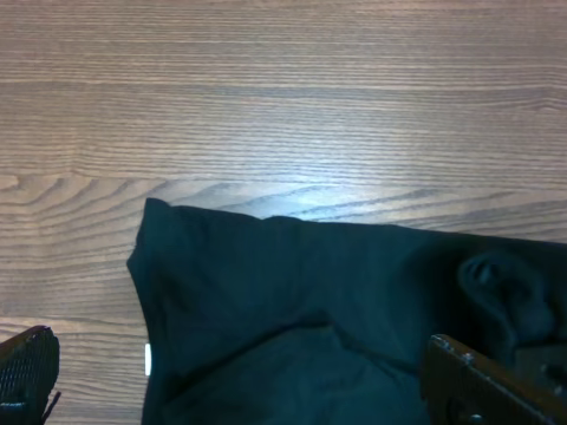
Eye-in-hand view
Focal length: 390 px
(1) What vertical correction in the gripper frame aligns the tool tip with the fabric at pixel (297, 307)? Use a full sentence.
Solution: The up/down offset of the fabric at pixel (297, 307) from the tool axis, in the end effector's frame, is 13.9 cm down.
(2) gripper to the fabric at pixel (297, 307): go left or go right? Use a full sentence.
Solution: For alignment with the fabric at pixel (297, 307), the direction of travel is right.
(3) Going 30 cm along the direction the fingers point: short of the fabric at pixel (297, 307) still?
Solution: no
